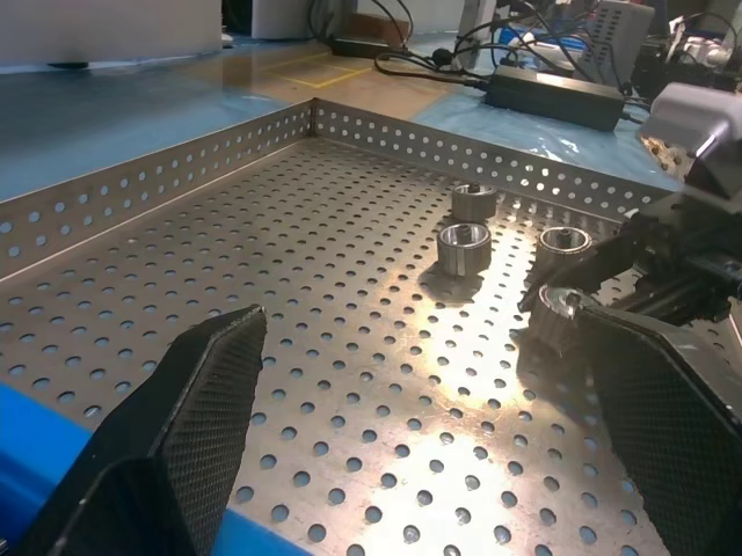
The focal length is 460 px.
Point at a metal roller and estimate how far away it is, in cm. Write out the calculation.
Pixel: (465, 243)
Edges: (438, 250), (490, 250)
Apparent size = 490 - 438 = 52 px
Physical size ≈ 3.4 cm
Depth = focal length · physical size / apparent size = 460 · 3.4 / 52 = 30.1 cm
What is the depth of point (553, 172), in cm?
41.3
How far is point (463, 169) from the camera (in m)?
0.442
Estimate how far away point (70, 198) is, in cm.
26.1
